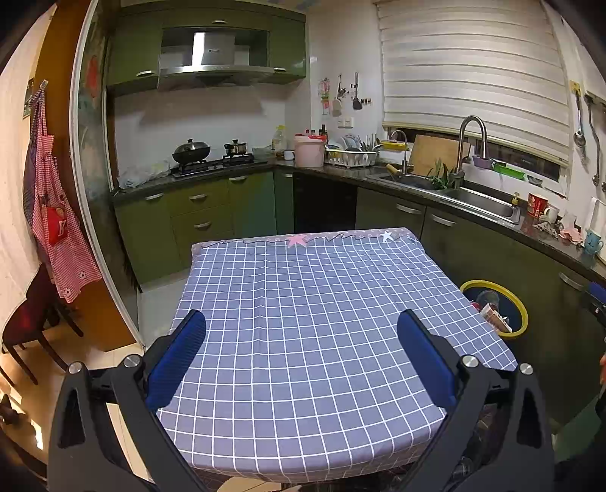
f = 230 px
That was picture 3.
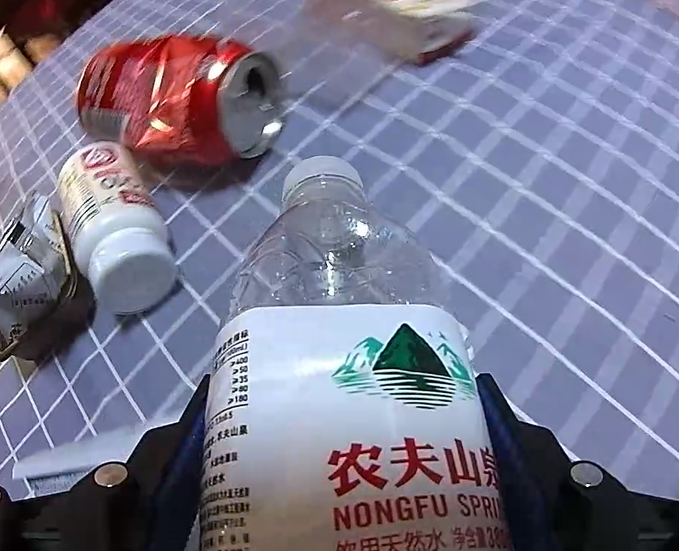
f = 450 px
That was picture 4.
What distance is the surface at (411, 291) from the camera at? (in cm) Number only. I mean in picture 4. 10.9
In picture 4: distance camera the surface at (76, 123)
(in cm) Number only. 28.7
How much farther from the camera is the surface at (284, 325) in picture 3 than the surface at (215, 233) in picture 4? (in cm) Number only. 16.8
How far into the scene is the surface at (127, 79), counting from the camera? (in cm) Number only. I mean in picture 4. 20.0
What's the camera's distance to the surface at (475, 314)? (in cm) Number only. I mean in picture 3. 36.0
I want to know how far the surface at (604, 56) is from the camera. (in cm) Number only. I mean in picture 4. 22.2
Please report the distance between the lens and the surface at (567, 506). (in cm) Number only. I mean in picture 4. 6.5
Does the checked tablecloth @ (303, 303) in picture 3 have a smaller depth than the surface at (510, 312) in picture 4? no
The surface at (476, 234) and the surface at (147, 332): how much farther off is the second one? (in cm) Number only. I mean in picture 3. 48.0
